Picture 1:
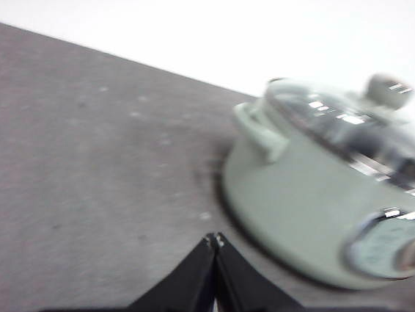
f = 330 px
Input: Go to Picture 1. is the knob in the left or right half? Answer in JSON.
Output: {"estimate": "right"}
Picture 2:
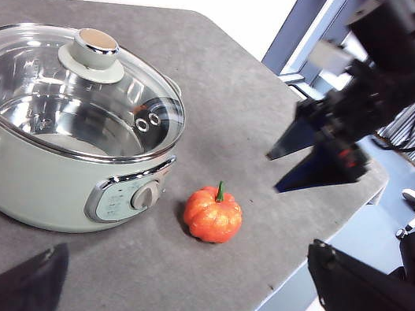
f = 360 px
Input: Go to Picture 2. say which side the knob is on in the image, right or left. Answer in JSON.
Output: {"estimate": "left"}
